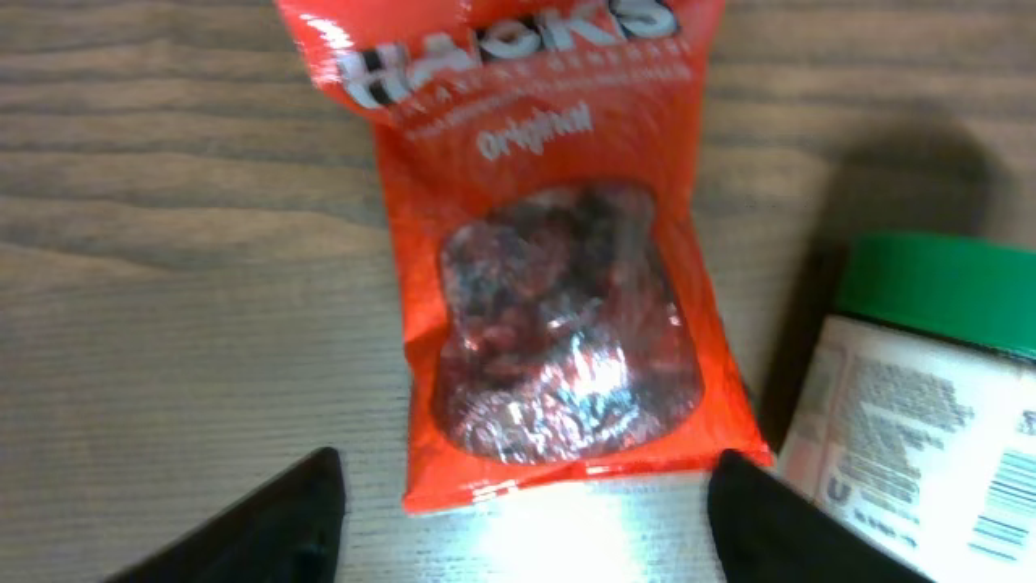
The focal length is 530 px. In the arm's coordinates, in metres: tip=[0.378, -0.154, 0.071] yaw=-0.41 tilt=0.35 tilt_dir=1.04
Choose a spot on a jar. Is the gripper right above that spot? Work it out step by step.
Jar: pixel (908, 454)
Going straight down, the gripper lands at: (511, 393)
Error right in the picture ≈ 0.095 m
Error up in the picture ≈ -0.008 m
Picture right, in the arm's axes = (cos(yaw), sin(yaw)) = (cos(-0.41), sin(-0.41)) = (0.917, -0.399)
Picture up, in the arm's axes = (-sin(yaw), cos(yaw)) = (0.399, 0.917)
Move = error right × picture right + error up × picture up = 0.095 × (0.917, -0.399) + (-0.008) × (0.399, 0.917) = (0.084, -0.045) m
Target = tip + move = (0.378, -0.154) + (0.084, -0.045) = (0.462, -0.199) m
Distance to move = √(0.084² + (-0.045)²) = 0.095 m
Lined up (within 0.02 m)? 0.095 ≥ 0.02, so no
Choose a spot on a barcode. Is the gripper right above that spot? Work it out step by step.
Barcode: pixel (1006, 520)
Going straight down, the gripper lands at: (511, 393)
Error right in the picture ≈ 0.110 m
Error up in the picture ≈ -0.019 m
Picture right, in the arm's axes = (cos(yaw), sin(yaw)) = (cos(-0.41), sin(-0.41)) = (0.917, -0.399)
Picture up, in the arm's axes = (-sin(yaw), cos(yaw)) = (0.399, 0.917)
Move = error right × picture right + error up × picture up = 0.110 × (0.917, -0.399) + (-0.019) × (0.399, 0.917) = (0.093, -0.061) m
Target = tip + move = (0.378, -0.154) + (0.093, -0.061) = (0.471, -0.215) m
Distance to move = √(0.093² + (-0.061)²) = 0.111 m
Lined up (within 0.02 m)? 0.111 ≥ 0.02, so no
